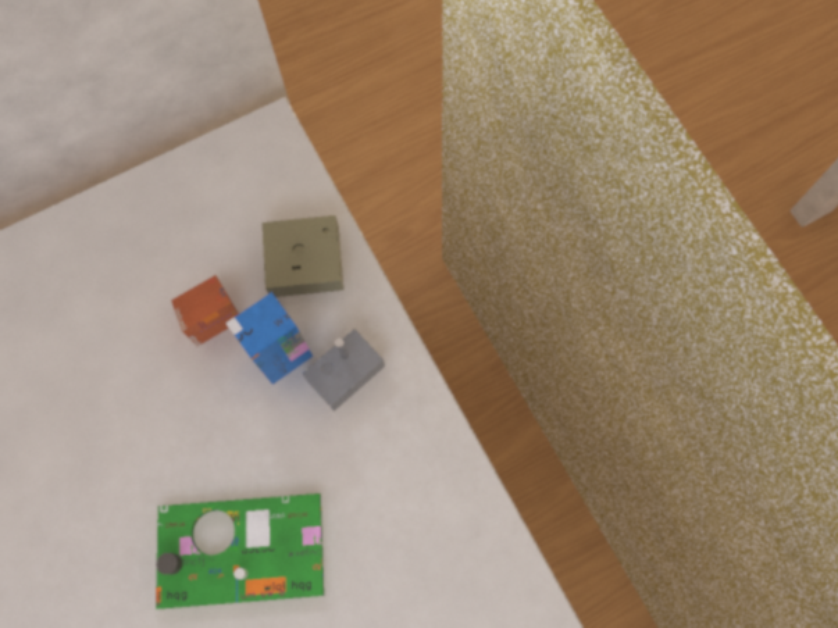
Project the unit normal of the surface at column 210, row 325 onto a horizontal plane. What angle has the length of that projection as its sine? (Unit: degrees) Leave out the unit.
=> 90
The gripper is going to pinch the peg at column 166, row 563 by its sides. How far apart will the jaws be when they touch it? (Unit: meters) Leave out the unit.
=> 0.021
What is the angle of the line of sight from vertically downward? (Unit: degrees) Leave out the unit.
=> 17
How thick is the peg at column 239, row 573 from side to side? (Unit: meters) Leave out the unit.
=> 0.011
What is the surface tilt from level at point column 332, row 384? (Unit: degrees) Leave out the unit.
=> 0
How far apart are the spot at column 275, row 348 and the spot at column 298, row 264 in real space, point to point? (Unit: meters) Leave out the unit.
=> 0.136
